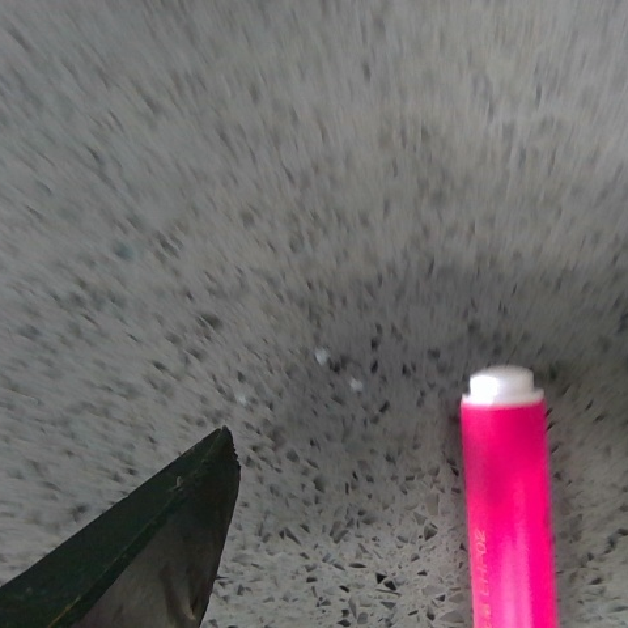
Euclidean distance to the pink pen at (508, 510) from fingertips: 2 cm
